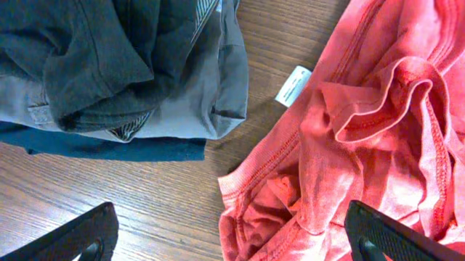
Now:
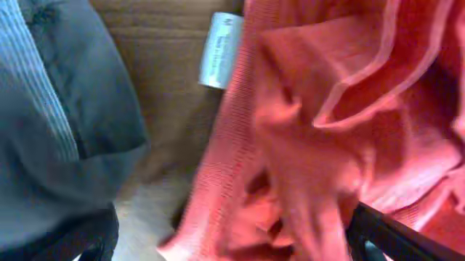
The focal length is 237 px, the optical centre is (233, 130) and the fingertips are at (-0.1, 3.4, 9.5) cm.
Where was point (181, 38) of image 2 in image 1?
[278, 75]
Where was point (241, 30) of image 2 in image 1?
[308, 78]
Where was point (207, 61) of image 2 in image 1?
[284, 89]
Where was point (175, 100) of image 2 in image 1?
[260, 105]
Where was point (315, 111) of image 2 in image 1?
[338, 129]
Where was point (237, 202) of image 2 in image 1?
[270, 172]
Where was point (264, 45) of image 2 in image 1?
[320, 88]
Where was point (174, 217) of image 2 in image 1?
[231, 168]
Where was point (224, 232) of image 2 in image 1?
[256, 187]
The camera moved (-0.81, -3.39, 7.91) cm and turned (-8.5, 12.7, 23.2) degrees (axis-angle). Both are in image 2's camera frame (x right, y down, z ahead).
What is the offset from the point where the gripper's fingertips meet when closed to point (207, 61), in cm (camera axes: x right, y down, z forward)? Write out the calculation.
In image 1: (284, 89)
Lens distortion: small, but the parallax is too slight for a reliable depth
Depth by eye ≈ 10.9 cm
Right of the camera = (x − centre x) × depth / focal length = (207 − 233) × 10.9 / 237 = -1.2 cm
Down from the camera = (y − centre y) × depth / focal length = (61 − 130) × 10.9 / 237 = -3.2 cm
Offset = (right, down, depth) − fingertips = (-1.2, -3.2, 10.9) − (-0.1, 3.4, 9.5) = (-1.1, -6.6, 1.4) cm
Between the fingers? no
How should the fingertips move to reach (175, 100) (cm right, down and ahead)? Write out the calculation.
In image 1: (260, 105)
Lens distortion: small
Without the rotation = (260, 105) rotated by (8.5, -12.7, -23.2) degrees = (189, 71)
Disparity in y = 71 − 100 = -29 px
Pixels from centre = 71 − 130 = -59 px
Depth = (focal length × move down − pixels from centre × move ahead) / disparity = (237 × (-3.39) − (-59) × 7.91) / (-29) = (-803.43 − (-466.69)) / (-29) = -336.74 / (-29) = 11.6 cm
Right of the camera = (x − centre x) × depth / focal length = (175 − 233) × 11.6 / 237 = -2.8 cm
Down from the camera = (y − centre y) × depth / focal length = (100 − 130) × 11.6 / 237 = -1.5 cm
Offset = (right, down, depth) − fingertips = (-2.8, -1.5, 11.6) − (-0.1, 3.4, 9.5) = (-2.7, -4.9, 2.1) cm
Between the fingers? no
